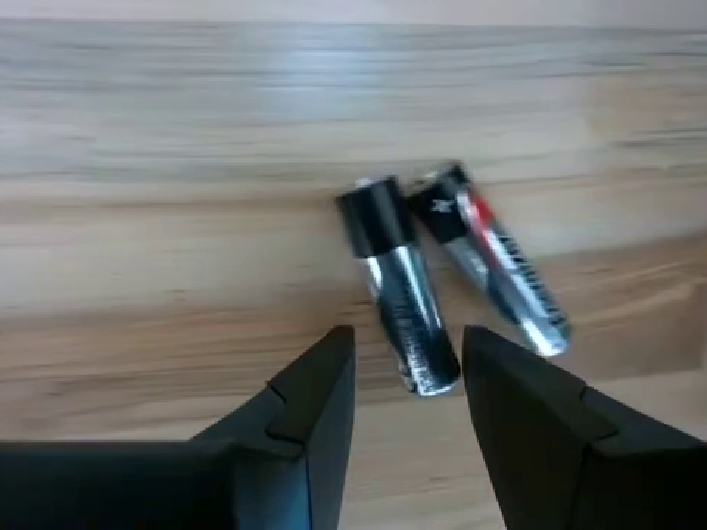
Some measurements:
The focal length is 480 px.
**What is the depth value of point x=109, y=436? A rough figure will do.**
Roughly 4 inches.

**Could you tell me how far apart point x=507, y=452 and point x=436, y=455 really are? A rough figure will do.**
Roughly 2 inches.

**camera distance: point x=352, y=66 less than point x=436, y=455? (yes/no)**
Yes.

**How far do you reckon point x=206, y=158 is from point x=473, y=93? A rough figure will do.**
Roughly 2 inches.

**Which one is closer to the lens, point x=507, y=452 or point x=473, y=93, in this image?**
Point x=507, y=452.

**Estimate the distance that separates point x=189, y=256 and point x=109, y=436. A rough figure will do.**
Roughly 2 inches.

